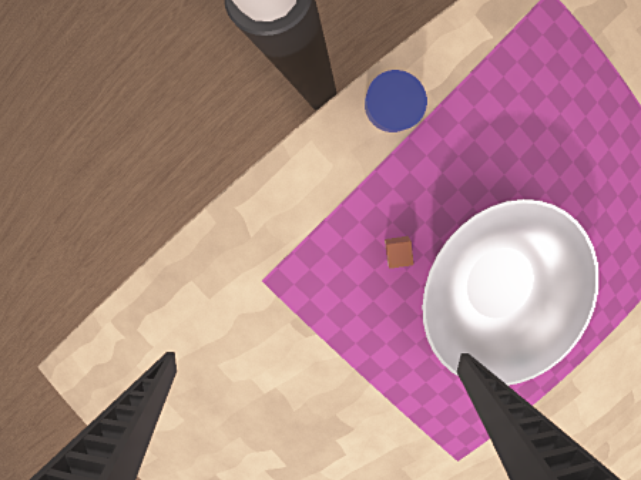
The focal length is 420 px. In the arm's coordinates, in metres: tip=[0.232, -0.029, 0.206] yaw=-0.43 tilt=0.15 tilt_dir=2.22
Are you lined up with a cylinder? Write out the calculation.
Cylinder: pixel (395, 101)
Going straight down, the gripper lands at: (341, 216)
Offset right in the image ≈ 0.047 m
Offset up in the image ≈ 0.112 m
Image right, in the arm's axes = (cos(yaw), sin(yaw)) = (cos(-0.43), sin(-0.43)) = (0.909, -0.417)
Image up, in the arm's axes = (-sin(yaw), cos(yaw)) = (0.417, 0.909)
Move = offset right × image right + offset up × image up = 0.047 × (0.909, -0.417) + 0.112 × (0.417, 0.909) = (0.089, 0.082) m
Target = tip + move = (0.232, -0.029) + (0.089, 0.082) = (0.321, 0.053) m
Length of the move = √(0.089² + 0.082²) = 0.121 m
Lined up (within 0.02 m)? 0.121 ≥ 0.02, so no
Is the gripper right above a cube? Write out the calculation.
Cube: pixel (399, 252)
Going straight down, the gripper lands at: (341, 216)
Offset right in the image ≈ 0.059 m
Offset up in the image ≈ -0.029 m
Image right, in the arm's axes = (cos(yaw), sin(yaw)) = (cos(-0.43), sin(-0.43)) = (0.909, -0.417)
Image up, in the arm's axes = (-sin(yaw), cos(yaw)) = (0.417, 0.909)
Move = offset right × image right + offset up × image up = 0.059 × (0.909, -0.417) + (-0.029) × (0.417, 0.909) = (0.042, -0.051) m
Target = tip + move = (0.232, -0.029) + (0.042, -0.051) = (0.274, -0.080) m
Length of the move = √(0.042² + (-0.051)²) = 0.066 m
Lined up (within 0.02 m)? 0.066 ≥ 0.02, so no
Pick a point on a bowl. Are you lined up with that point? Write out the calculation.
Bowl: pixel (512, 289)
Going straight down, the gripper lands at: (341, 216)
Offset right in the image ≈ 0.191 m
Offset up in the image ≈ -0.071 m
Image right, in the arm's axes = (cos(yaw), sin(yaw)) = (cos(-0.43), sin(-0.43)) = (0.909, -0.417)
Image up, in the arm's axes = (-sin(yaw), cos(yaw)) = (0.417, 0.909)
Move = offset right × image right + offset up × image up = 0.191 × (0.909, -0.417) + (-0.071) × (0.417, 0.909) = (0.144, -0.144) m
Target = tip + move = (0.232, -0.029) + (0.144, -0.144) = (0.376, -0.173) m
Length of the move = √(0.144² + (-0.144)²) = 0.204 m
Lined up (within 0.02 m)? 0.204 ≥ 0.02, so no
